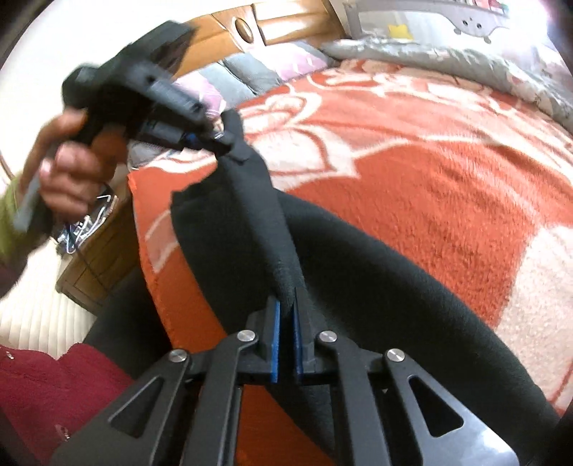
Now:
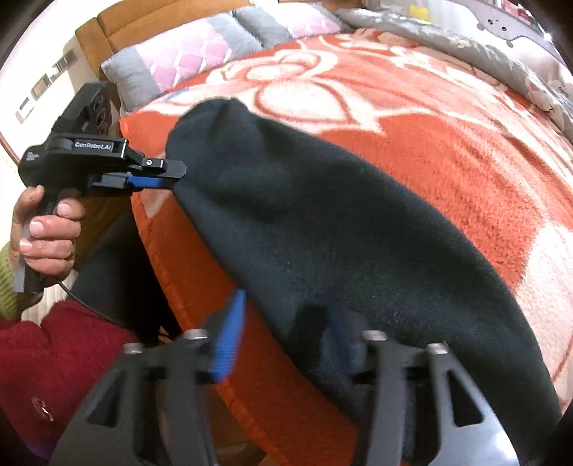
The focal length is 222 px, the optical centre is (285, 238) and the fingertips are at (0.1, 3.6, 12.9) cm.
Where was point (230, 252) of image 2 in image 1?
[222, 308]
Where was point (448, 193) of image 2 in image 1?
[420, 228]
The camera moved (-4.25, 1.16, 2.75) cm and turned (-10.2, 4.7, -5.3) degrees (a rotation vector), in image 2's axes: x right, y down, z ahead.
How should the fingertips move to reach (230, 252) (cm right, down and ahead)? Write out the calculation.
In image 1: (222, 308)
Lens distortion: too large to triangulate
Estimated depth: about 16.8 cm
Right of the camera = (x - centre x) * depth / focal length = (230 - 285) * 16.8 / 222 = -4.2 cm
Down from the camera = (y - centre y) * depth / focal length = (252 - 238) * 16.8 / 222 = 1.1 cm
Offset = (right, down, depth) - fingertips = (-4.2, 1.1, 16.8) - (0.1, 3.6, 12.9) = (-4.3, -2.5, 3.9) cm
Between the fingers? no
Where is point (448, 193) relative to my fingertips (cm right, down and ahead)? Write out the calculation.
In image 1: (420, 228)
Lens distortion: too large to triangulate
Estimated depth: about 18.1 cm
Right of the camera: about 16.9 cm
Down from the camera: about -4.6 cm
Offset = (right, down, depth) - fingertips = (16.9, -4.6, 18.1) - (0.1, 3.6, 12.9) = (16.8, -8.2, 5.2) cm
Between the fingers? no
